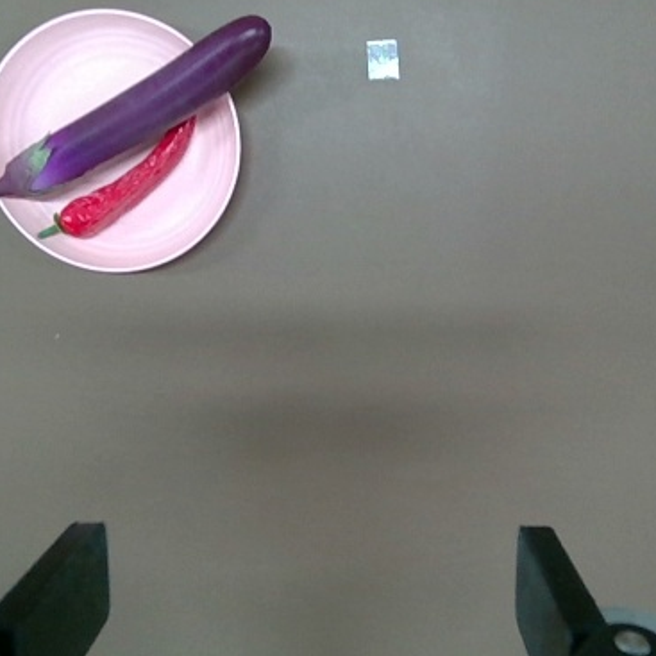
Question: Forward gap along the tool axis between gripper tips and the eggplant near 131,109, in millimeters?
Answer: 344 mm.

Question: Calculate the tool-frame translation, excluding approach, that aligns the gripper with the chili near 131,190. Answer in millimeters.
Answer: Left 167 mm / up 97 mm.

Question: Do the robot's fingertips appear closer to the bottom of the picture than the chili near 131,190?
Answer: Yes.

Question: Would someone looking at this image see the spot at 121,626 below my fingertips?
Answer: Yes.

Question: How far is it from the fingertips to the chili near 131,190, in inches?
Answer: 16.9 in.

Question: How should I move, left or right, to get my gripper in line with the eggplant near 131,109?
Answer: Left.

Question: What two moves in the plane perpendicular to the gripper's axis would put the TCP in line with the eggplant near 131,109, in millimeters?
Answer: Left 153 mm / up 153 mm.

